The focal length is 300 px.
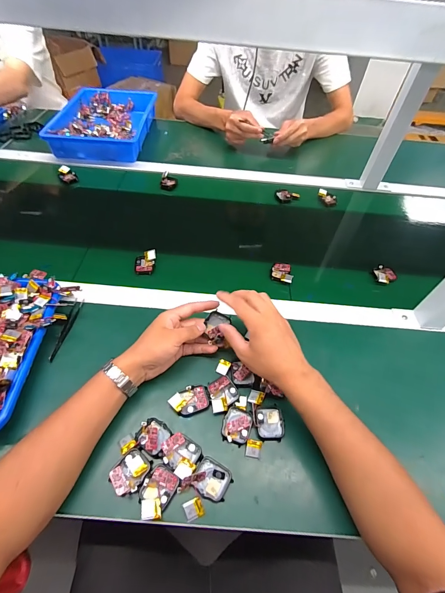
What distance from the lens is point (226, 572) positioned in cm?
52.7

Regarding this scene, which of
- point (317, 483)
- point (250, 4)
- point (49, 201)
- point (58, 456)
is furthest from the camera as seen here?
point (49, 201)

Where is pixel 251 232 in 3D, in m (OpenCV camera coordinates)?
(0.114, -0.252, 1.171)

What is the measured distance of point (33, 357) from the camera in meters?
0.426

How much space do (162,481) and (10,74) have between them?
1.039m

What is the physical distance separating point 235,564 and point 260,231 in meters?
0.980

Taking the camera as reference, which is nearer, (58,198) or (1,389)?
(1,389)

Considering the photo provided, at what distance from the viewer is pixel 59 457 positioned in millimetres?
331

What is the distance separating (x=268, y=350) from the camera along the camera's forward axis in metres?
0.369

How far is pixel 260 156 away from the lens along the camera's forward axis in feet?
2.947

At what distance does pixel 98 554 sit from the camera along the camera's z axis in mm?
489

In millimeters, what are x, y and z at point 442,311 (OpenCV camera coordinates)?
(358, 24, 482)

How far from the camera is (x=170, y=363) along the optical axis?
1.459 feet

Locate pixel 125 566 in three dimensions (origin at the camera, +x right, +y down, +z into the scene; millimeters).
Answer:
(-159, 446, 488)

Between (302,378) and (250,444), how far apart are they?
11.5 centimetres

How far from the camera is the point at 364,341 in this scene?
49.4 cm

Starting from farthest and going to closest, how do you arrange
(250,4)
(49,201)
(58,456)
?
(49,201) > (58,456) > (250,4)

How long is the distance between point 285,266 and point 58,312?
41.5 centimetres

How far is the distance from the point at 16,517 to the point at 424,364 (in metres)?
0.570

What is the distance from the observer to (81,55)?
202.7 cm

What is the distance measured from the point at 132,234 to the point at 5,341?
971 millimetres

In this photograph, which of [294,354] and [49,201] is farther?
[49,201]

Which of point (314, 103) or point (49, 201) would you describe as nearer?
point (314, 103)
